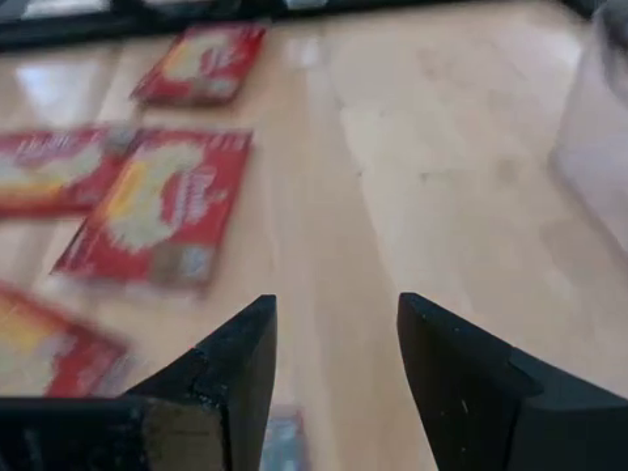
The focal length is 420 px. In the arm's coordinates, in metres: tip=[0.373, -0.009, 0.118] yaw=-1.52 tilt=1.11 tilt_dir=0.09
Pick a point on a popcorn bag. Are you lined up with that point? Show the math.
Popcorn bag: pixel (35, 174)
Spot straight below the gripper: (340, 456)
Error right in the image: about -0.230 m
Error up in the image: about 0.208 m
Image right, in the arm's axes = (cos(yaw), sin(yaw)) = (cos(-1.52), sin(-1.52)) = (0.051, -0.999)
Image up, in the arm's axes = (-sin(yaw), cos(yaw)) = (0.999, 0.051)
Move = error right * image right + error up * image up = -0.230 * (0.051, -0.999) + 0.208 * (0.999, 0.051) = (0.196, 0.240) m
Target = tip + move = (0.373, -0.009) + (0.196, 0.240) = (0.569, 0.231) m
Distance to move = sqrt(0.196^2 + 0.240^2) = 0.310 m
Lined up (within 0.02 m)? 0.310 >= 0.02, so no
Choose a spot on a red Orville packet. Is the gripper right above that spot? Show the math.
Red Orville packet: pixel (145, 241)
Spot straight below the gripper: (340, 456)
Error right in the image: about -0.120 m
Error up in the image: about 0.129 m
Image right, in the arm's axes = (cos(yaw), sin(yaw)) = (cos(-1.52), sin(-1.52)) = (0.051, -0.999)
Image up, in the arm's axes = (-sin(yaw), cos(yaw)) = (0.999, 0.051)
Move = error right * image right + error up * image up = -0.120 * (0.051, -0.999) + 0.129 * (0.999, 0.051) = (0.123, 0.126) m
Target = tip + move = (0.373, -0.009) + (0.123, 0.126) = (0.496, 0.117) m
Distance to move = sqrt(0.123^2 + 0.126^2) = 0.176 m
Lined up (within 0.02 m)? 0.176 >= 0.02, so no
